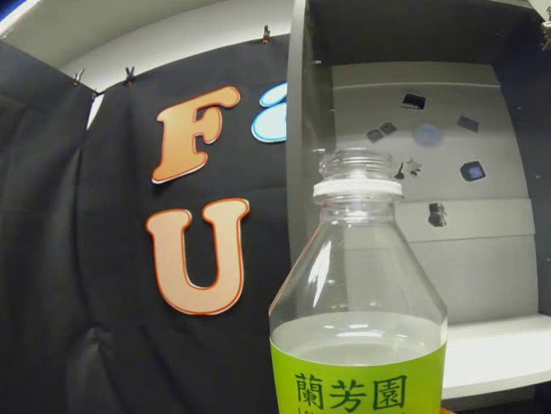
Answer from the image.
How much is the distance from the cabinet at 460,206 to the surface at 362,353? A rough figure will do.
50 cm
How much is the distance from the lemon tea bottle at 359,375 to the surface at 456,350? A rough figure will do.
31 cm
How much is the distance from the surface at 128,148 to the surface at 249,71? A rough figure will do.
45 cm
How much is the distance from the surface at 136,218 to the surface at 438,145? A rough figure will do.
80 cm
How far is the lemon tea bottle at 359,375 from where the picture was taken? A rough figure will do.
7 cm
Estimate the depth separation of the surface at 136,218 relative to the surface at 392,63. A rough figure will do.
26 cm
